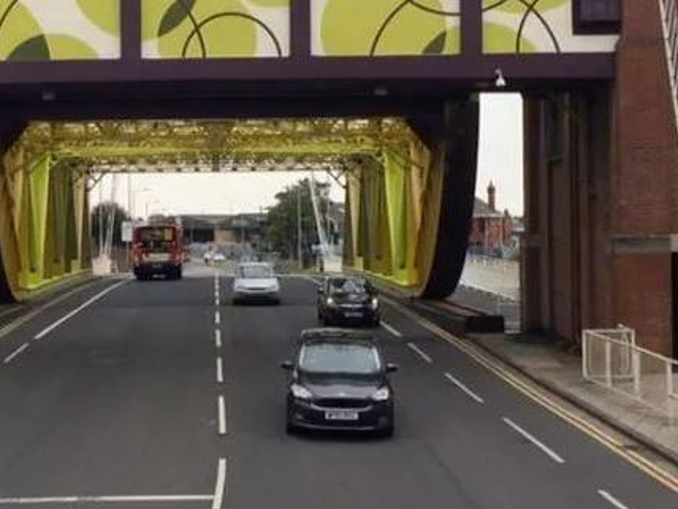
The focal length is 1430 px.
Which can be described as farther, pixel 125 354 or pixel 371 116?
pixel 371 116

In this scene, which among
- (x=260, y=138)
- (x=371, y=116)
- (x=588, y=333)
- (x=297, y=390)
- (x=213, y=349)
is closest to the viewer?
(x=297, y=390)

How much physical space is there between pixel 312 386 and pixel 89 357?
1249 cm

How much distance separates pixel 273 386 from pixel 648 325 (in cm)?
846

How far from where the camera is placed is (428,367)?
33.8 metres

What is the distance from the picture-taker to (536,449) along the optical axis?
22.9 m

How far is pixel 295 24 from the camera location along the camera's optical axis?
31.3 m

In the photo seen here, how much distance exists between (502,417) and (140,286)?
47533 mm

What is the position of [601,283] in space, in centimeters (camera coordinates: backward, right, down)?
(-3379, 597, 64)

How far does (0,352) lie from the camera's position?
36175 mm

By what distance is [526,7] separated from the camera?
1249 inches

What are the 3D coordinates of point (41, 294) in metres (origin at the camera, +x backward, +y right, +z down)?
(-61.08, -12.78, 1.73)

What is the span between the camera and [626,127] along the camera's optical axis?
31.8 meters

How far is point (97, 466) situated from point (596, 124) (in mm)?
18256

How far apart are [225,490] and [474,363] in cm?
1621

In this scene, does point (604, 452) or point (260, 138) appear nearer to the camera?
point (604, 452)

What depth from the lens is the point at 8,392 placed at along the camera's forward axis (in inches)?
1137

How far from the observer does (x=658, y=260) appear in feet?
105

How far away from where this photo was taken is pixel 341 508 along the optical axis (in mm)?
17908

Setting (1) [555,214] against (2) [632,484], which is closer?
(2) [632,484]

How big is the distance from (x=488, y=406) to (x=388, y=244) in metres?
48.3

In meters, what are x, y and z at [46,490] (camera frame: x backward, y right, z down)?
(-18.88, -3.87, 3.14)

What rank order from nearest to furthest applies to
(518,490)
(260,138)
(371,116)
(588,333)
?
(518,490) < (588,333) < (371,116) < (260,138)
